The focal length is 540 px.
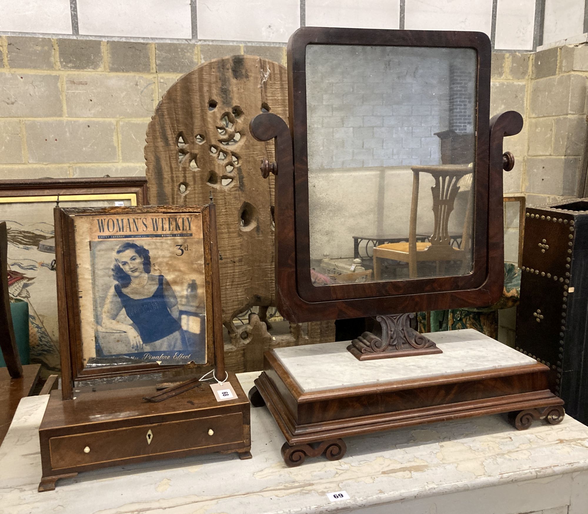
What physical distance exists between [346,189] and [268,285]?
52 centimetres

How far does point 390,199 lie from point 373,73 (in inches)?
11.1

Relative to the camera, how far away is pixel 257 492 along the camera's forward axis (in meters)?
1.03

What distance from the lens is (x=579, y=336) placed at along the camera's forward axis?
5.04 ft

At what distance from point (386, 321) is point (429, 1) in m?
2.15

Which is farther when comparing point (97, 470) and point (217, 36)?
point (217, 36)

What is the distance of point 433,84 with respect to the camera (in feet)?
4.06

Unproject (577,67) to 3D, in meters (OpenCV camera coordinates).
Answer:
(1.37, -0.92, 2.62)

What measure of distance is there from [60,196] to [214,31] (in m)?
1.18

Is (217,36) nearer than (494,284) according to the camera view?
No

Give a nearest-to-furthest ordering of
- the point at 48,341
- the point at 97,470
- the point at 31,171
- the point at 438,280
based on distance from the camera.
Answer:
the point at 97,470 < the point at 438,280 < the point at 48,341 < the point at 31,171

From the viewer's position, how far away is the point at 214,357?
4.00 feet

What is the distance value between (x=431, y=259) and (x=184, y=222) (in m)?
0.59

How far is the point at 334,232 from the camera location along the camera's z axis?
48.6 inches

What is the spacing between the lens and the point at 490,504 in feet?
3.54

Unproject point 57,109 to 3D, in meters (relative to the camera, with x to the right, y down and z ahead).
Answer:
(-1.02, -0.63, 2.32)

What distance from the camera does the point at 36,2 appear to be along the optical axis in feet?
7.61

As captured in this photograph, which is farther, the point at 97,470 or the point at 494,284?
the point at 494,284

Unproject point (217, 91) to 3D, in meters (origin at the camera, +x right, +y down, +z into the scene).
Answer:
(-0.21, -0.46, 1.51)

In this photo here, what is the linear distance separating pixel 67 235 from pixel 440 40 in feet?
3.03

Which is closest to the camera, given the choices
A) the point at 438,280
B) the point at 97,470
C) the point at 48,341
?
the point at 97,470

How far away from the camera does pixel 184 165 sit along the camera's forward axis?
153cm

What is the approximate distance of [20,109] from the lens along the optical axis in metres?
2.29
